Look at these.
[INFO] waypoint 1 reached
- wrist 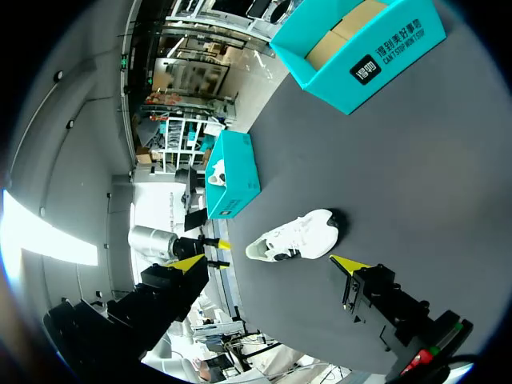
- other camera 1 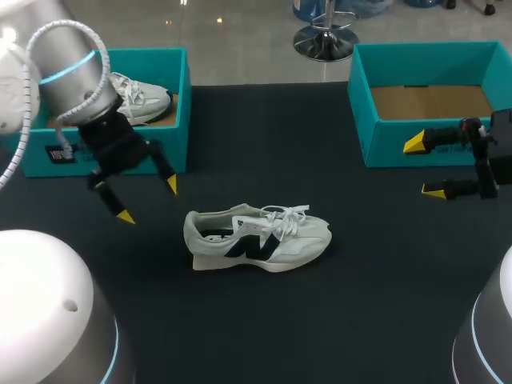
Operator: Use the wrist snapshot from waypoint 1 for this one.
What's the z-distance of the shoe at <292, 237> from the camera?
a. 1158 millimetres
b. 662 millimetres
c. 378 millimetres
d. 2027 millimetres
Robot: c
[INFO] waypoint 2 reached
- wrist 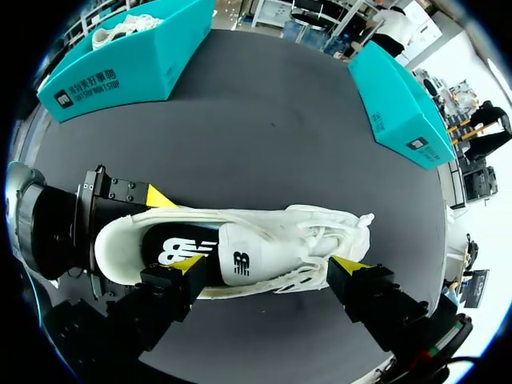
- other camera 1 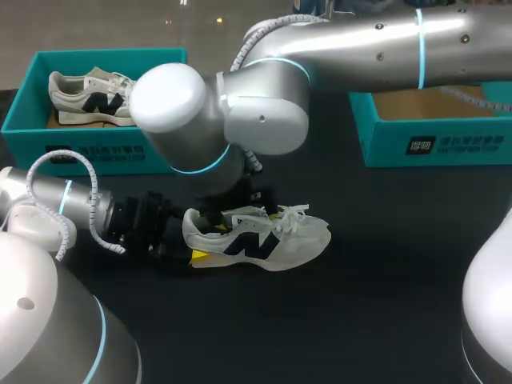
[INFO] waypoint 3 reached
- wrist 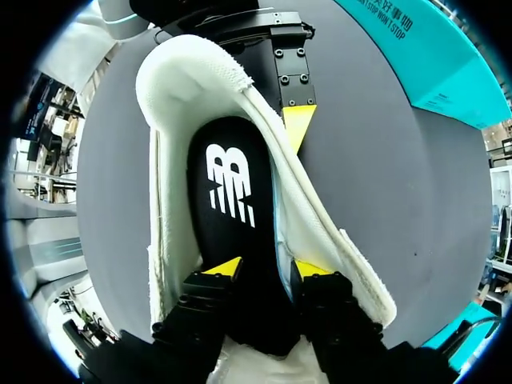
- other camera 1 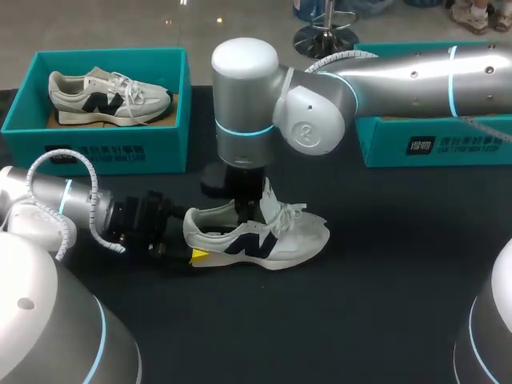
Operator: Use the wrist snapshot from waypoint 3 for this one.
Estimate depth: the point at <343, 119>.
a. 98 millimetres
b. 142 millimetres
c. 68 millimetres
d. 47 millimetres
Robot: b
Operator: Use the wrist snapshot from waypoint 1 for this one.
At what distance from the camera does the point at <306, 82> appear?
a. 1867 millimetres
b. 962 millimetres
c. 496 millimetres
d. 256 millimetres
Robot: d
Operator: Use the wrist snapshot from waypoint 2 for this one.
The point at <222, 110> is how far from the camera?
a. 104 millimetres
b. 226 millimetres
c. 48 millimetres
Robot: b
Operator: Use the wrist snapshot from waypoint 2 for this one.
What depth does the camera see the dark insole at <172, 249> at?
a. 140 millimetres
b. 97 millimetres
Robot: a
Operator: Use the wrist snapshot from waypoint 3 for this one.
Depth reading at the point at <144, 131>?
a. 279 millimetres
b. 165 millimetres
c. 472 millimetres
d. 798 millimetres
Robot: b
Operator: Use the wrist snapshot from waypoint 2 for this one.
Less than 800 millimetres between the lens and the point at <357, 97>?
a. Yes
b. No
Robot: a
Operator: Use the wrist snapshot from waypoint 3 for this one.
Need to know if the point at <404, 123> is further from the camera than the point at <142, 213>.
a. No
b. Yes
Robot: a
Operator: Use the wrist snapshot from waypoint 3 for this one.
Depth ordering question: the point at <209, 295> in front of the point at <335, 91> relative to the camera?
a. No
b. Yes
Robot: b
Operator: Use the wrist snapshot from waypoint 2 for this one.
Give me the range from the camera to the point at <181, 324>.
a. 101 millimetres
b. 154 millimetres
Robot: b
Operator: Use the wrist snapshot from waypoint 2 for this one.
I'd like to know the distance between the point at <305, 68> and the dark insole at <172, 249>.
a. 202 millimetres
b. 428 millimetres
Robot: b
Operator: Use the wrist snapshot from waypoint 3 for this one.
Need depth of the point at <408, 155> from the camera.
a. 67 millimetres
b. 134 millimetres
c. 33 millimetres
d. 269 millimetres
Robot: b
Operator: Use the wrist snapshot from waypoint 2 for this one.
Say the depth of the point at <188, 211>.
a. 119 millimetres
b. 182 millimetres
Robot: a
